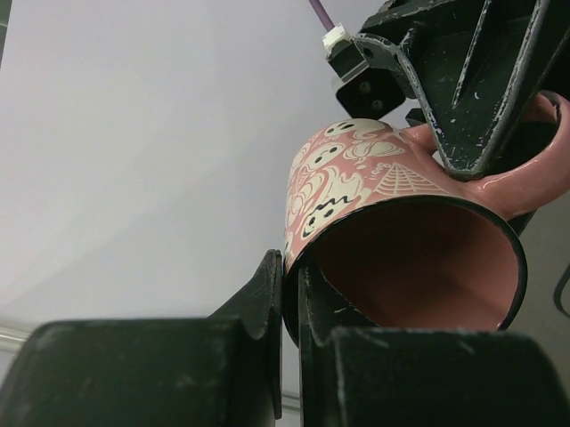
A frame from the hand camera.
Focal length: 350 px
Q: Need the closer of the point at <415, 281> and the point at <270, 205> to the camera.
A: The point at <415, 281> is in front.
Q: Could you estimate how far the point at <105, 281> is from the camera in metres?
A: That's 0.675 metres.
Q: the point at <271, 274> further from lens than the point at <33, 237>
A: Nope
Q: How far away does the point at <61, 258> sit from the point where this was shot in metres?
A: Depth: 0.658 metres.
Q: Report the depth value at the point at <270, 24>. Report lengths in metres.
A: Roughly 0.607 metres.
